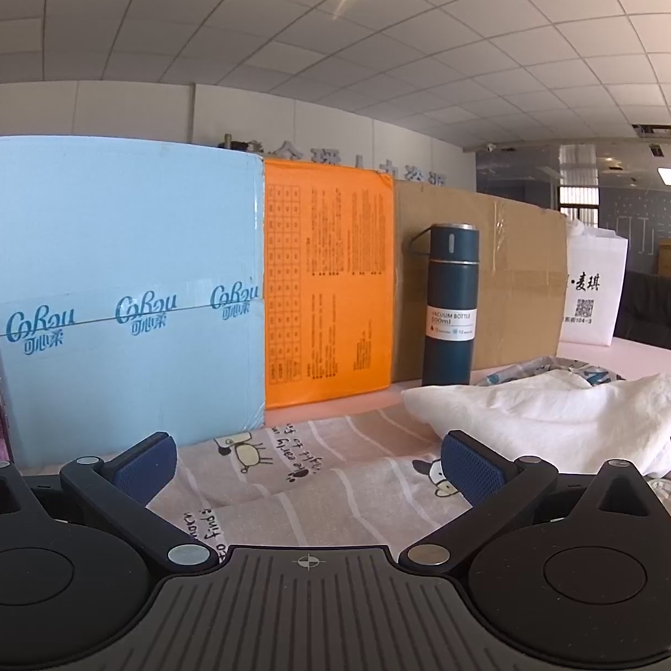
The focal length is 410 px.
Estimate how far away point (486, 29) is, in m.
2.166
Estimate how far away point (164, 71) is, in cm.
305.4
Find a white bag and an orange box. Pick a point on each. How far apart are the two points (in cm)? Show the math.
White bag: at (596, 251), depth: about 69.9 cm
Orange box: at (328, 293), depth: about 47.7 cm
Difference in the image plane: about 59.7 cm
Depth difference = 69.9 - 47.7 = 22.2 cm
Straight-line distance = sqrt(difference in the image plane^2 + depth difference^2) = sqrt(59.7^2 + 22.2^2) = 63.7 cm
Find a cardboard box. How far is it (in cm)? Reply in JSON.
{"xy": [522, 239], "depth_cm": 60.3}
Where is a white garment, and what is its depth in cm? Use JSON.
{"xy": [562, 419], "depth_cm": 31.1}
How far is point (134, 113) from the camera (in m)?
3.224
